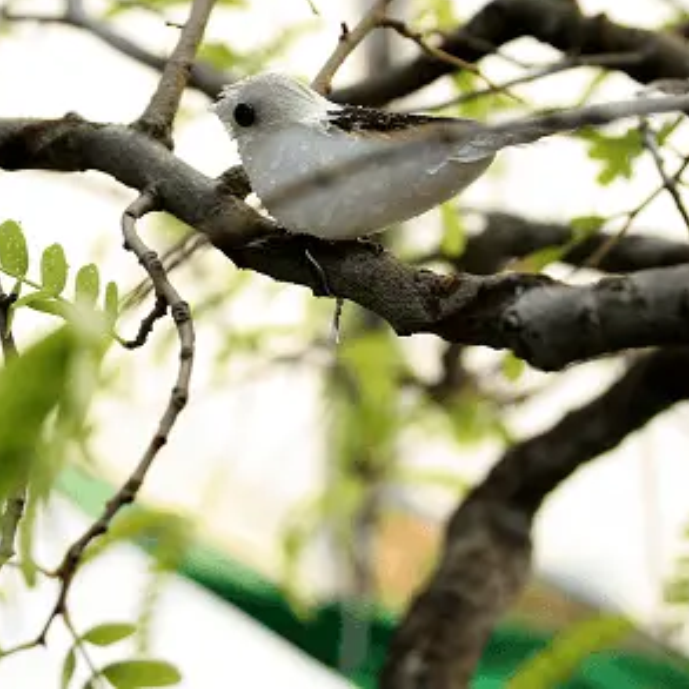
Give me the range from the camera to the white bird at <372, 154>. Give it in m. Tell me briefly.
0.471m or so.
Camera-to-thin twig at <170, 412> range, in m? Tell me briefly.
It's about 0.463m away.
